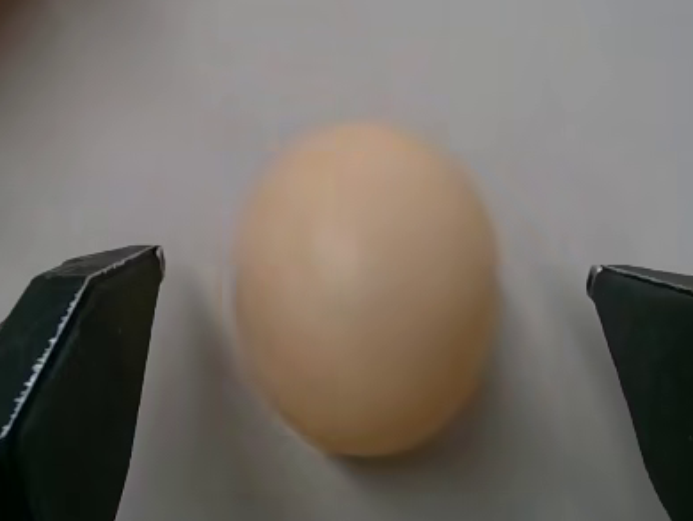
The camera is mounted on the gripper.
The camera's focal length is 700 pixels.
Are the camera and pixel (x=525, y=319) separated by more than 18 centimetres?
Answer: No
Are the camera and pixel (x=489, y=418) separated by more than 7 centimetres?
Answer: Yes
Are the camera and pixel (x=514, y=340) separated by more than 5 centimetres?
Answer: Yes
Are the camera and pixel (x=350, y=402) separated by more than 5 centimetres?
Answer: Yes
Are the camera and pixel (x=304, y=157) separated by more than 6 centimetres?
Answer: Yes
Are the camera and pixel (x=446, y=479) separated by more than 20 centimetres?
Answer: No
Work out how far pixel (x=274, y=360) is from the camera's viewpoint. Roughly is fine. Don't use digits.
Answer: Nine centimetres
How far would I have to move to get from pixel (x=350, y=402) to pixel (x=274, y=360) in a straight line? Roughly is fine. Don't use digits.
Answer: One centimetre
